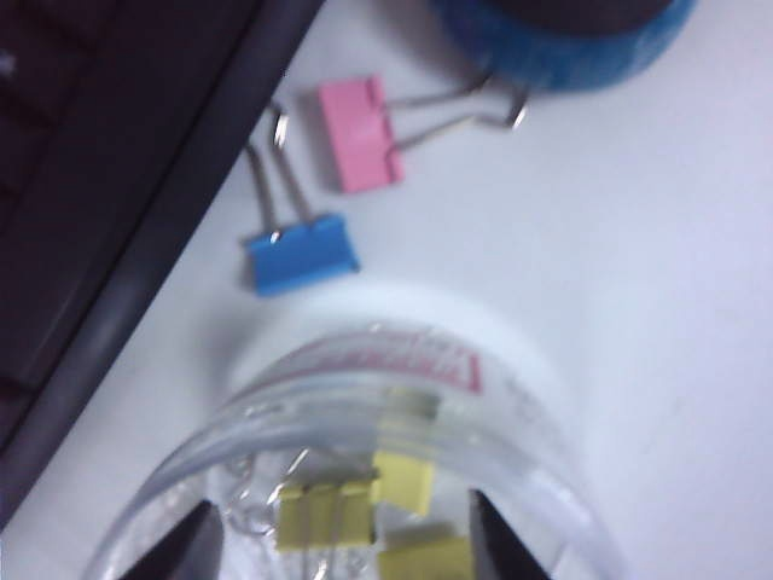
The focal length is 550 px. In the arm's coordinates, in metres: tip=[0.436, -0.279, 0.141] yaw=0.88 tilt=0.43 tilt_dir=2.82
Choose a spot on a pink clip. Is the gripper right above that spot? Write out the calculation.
Pink clip: pixel (368, 162)
Spot straight below the gripper: (392, 416)
Gap right in the picture ~ -0.006 m
Gap up in the picture ~ 0.064 m
Picture right, in the arm's axes = (cos(yaw), sin(yaw)) = (cos(0.88), sin(0.88)) = (0.637, 0.771)
Picture up, in the arm's axes = (-sin(yaw), cos(yaw)) = (-0.771, 0.637)
Move = gap right * picture right + gap up * picture up = -0.006 * (0.637, 0.771) + 0.064 * (-0.771, 0.637) = (-0.053, 0.036) m
Target = tip + move = (0.436, -0.279) + (-0.053, 0.036) = (0.383, -0.243) m
Distance to move = sqrt((-0.053)**2 + 0.036**2) = 0.064 m
Lined up (within 0.02 m)? 0.064 >= 0.02, so no
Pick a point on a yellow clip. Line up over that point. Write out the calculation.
Yellow clip: pixel (320, 516)
Spot straight below the gripper: (392, 416)
Gap right in the picture ~ -0.017 m
Gap up in the picture ~ -0.025 m
Picture right, in the arm's axes = (cos(yaw), sin(yaw)) = (cos(0.88), sin(0.88)) = (0.637, 0.771)
Picture up, in the arm's axes = (-sin(yaw), cos(yaw)) = (-0.771, 0.637)
Move = gap right * picture right + gap up * picture up = -0.017 * (0.637, 0.771) + (-0.025) * (-0.771, 0.637) = (0.008, -0.029) m
Target = tip + move = (0.436, -0.279) + (0.008, -0.029) = (0.444, -0.308) m
Distance to move = sqrt(0.008**2 + (-0.029)**2) = 0.030 m
Lined up before moving (within 0.02 m)? 0.030 >= 0.02, so no
